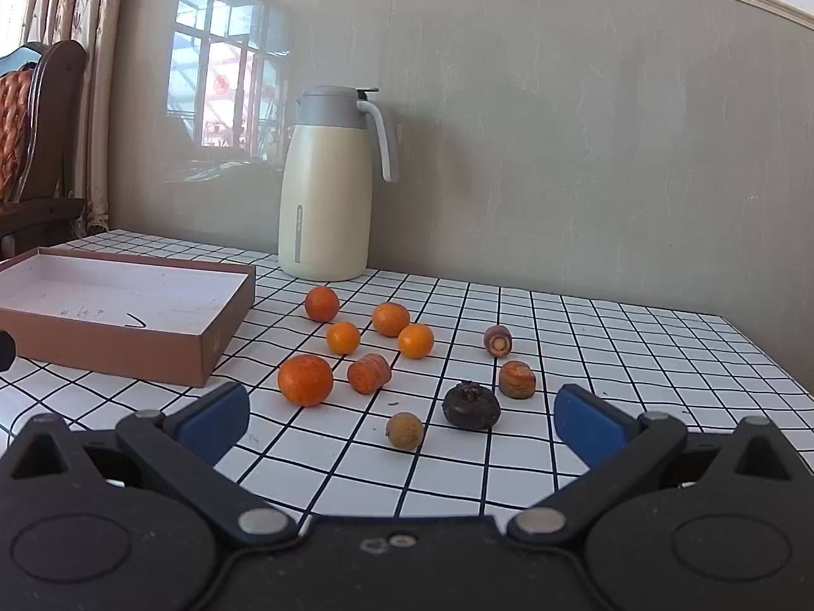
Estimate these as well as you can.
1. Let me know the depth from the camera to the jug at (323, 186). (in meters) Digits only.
0.633
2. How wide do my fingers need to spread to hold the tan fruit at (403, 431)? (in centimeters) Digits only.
2.6
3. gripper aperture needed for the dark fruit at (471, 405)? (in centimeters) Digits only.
4.4
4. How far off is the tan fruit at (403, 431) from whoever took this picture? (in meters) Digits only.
0.303
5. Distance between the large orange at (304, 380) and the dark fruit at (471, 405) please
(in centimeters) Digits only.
12.5
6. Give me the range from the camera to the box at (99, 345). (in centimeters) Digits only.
33.9
